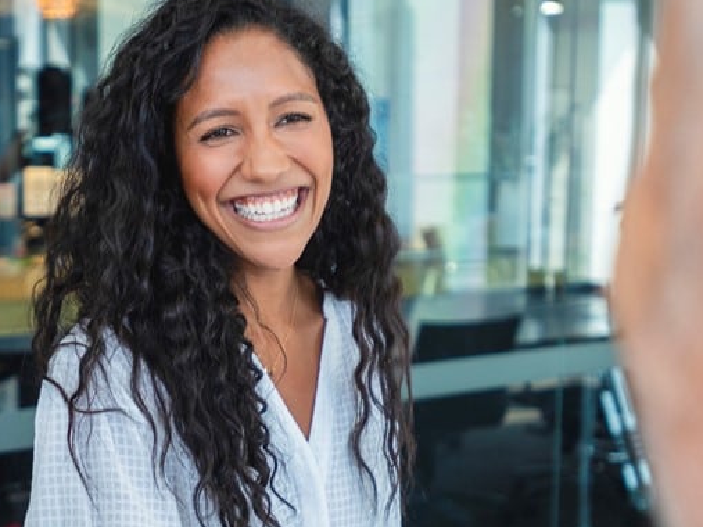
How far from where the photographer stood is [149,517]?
1.53 m

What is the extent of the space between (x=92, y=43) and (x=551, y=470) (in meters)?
2.28

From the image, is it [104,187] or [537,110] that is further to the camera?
[537,110]

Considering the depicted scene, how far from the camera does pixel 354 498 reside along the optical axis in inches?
67.6

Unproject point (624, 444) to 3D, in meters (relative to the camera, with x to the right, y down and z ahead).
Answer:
(1.04, 0.69, 4.99)

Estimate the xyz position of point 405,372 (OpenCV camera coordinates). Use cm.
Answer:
(8, 17, 201)

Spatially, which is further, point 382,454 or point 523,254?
point 523,254

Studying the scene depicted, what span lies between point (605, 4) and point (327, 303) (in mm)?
3254

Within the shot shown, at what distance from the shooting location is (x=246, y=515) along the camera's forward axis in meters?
1.58

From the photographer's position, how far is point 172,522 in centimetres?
155

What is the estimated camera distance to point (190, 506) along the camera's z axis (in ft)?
5.23

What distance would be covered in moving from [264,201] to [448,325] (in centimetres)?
281

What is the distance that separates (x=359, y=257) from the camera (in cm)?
200

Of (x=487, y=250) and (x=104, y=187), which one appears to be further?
(x=487, y=250)

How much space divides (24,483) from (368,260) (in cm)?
213

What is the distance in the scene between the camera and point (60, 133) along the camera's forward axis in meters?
4.42

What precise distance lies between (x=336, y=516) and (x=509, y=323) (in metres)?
3.03

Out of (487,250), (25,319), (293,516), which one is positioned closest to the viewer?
(293,516)

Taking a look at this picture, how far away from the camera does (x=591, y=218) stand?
487 cm

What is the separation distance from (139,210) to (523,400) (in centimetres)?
301

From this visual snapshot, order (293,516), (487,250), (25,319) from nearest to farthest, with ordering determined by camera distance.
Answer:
(293,516)
(25,319)
(487,250)

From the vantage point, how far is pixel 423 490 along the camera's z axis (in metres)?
4.26

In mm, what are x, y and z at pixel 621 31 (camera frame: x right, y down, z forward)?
(997, -861, 4908)
